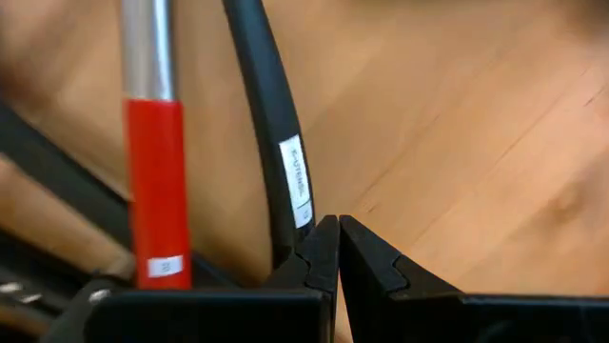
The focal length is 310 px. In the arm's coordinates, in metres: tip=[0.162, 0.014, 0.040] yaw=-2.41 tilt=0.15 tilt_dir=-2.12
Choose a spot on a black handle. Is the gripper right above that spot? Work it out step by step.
Black handle: pixel (277, 153)
Where the gripper would land: (311, 180)
Offset right in the image ≈ -0.018 m
Offset up in the image ≈ 0.022 m
Image right, in the arm's axes = (cos(yaw), sin(yaw)) = (cos(-2.41), sin(-2.41)) = (-0.744, -0.668)
Image up, in the arm's axes = (-sin(yaw), cos(yaw)) = (0.668, -0.744)
Move = offset right * image right + offset up * image up = -0.018 * (-0.744, -0.668) + 0.022 * (0.668, -0.744) = (0.028, -0.004) m
Target = tip + move = (0.162, 0.014) + (0.028, -0.004) = (0.190, 0.010) m
Length of the move = sqrt(0.028^2 + (-0.004)^2) = 0.028 m
Lined up (within 0.02 m)? 0.028 >= 0.02, so no
